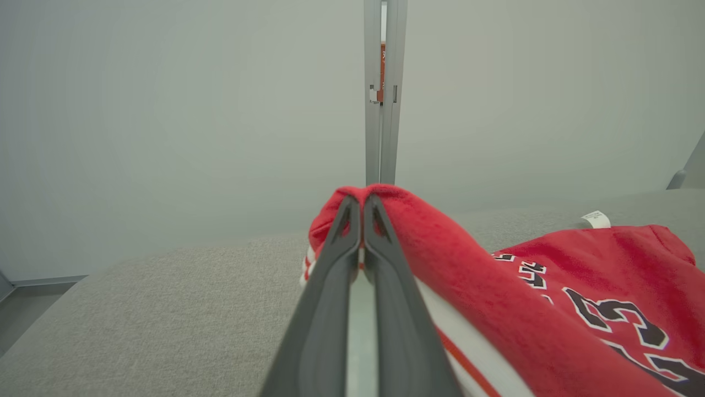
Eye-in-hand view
| nearest to cam (pixel (x=368, y=24)|pixel (x=255, y=190)) | pixel (x=368, y=24) |
| extra depth of pixel (x=228, y=145) over pixel (x=227, y=27) (mm) | 98 |
| depth reading for pixel (x=334, y=29) (mm) | 492 |
| distance camera to pixel (x=517, y=195) (mm) | 725 |
| pixel (x=327, y=32) depth estimate (mm) | 494 |
